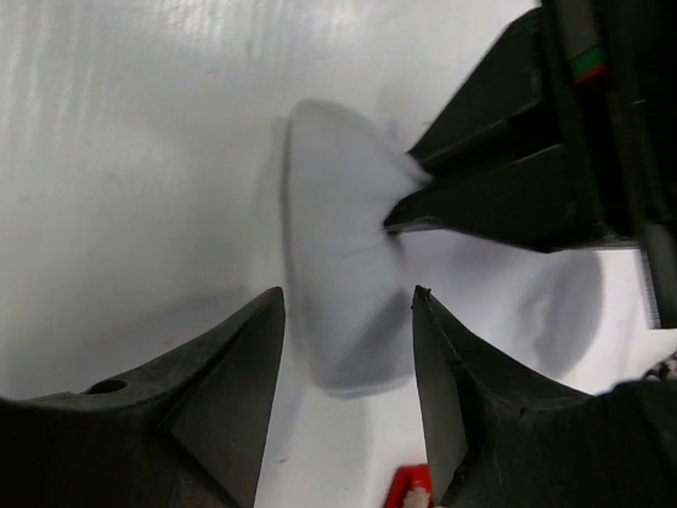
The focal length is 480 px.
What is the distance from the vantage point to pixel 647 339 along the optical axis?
324 millimetres

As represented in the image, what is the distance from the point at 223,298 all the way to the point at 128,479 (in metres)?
0.099

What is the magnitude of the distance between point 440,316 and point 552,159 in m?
0.045

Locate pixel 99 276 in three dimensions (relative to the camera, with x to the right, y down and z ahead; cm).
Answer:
(-6.7, 0.6, 13.8)

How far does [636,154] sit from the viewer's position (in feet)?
0.269

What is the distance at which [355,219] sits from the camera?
0.166 meters

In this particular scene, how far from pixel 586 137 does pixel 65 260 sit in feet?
0.434

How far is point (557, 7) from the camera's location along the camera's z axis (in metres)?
0.095

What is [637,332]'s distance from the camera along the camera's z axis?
12.39 inches

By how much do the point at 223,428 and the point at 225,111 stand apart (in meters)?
0.098

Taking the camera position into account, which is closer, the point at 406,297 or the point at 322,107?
the point at 322,107

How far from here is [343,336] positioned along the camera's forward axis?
0.175m

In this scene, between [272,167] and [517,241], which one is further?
[272,167]

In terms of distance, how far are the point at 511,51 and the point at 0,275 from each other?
0.139 m

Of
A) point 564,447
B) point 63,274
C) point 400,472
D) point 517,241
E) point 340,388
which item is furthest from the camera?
point 400,472

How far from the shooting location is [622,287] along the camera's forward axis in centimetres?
29.6

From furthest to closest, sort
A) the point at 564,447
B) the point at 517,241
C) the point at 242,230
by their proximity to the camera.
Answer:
the point at 242,230 → the point at 517,241 → the point at 564,447

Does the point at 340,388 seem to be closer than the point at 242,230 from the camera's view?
No

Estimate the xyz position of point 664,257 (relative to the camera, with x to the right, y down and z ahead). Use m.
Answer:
(0.058, 0.001, 0.082)

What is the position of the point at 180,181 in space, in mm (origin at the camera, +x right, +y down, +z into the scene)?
(-47, -22, 146)

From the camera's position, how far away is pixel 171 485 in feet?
0.226

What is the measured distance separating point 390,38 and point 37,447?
172mm

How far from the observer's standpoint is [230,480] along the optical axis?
9.5cm
